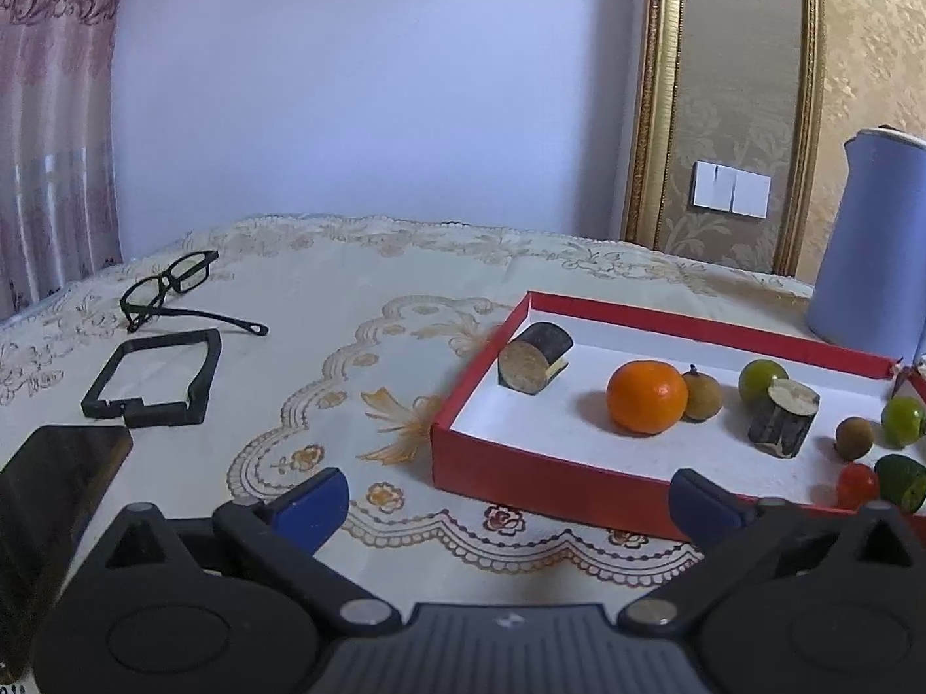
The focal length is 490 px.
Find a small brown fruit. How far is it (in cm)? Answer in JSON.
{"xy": [704, 393], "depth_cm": 26.3}
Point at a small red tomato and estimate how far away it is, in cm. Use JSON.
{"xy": [858, 485], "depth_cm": 19.8}
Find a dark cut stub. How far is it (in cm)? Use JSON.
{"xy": [784, 419], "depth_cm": 23.6}
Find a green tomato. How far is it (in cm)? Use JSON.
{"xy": [905, 421], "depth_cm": 24.1}
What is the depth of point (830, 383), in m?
0.316
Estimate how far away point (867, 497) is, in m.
0.192
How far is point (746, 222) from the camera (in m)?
0.887
